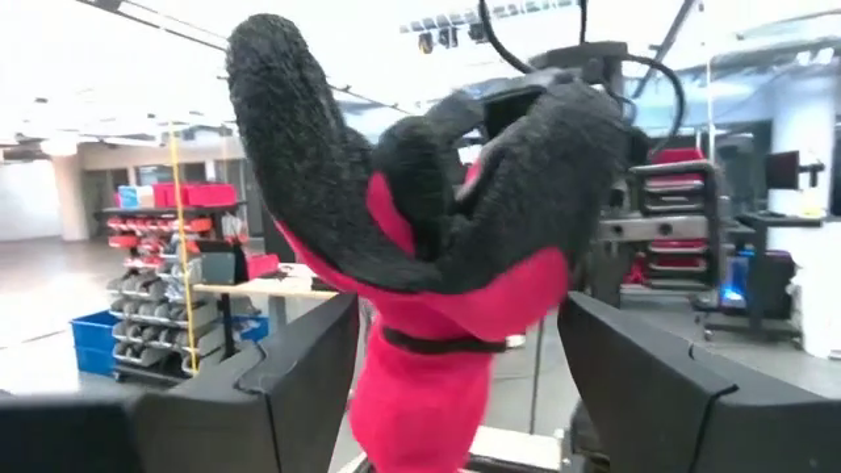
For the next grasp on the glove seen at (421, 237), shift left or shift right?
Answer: The answer is left.
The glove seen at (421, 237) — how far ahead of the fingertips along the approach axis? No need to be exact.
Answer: 3 centimeters from the fingertips.
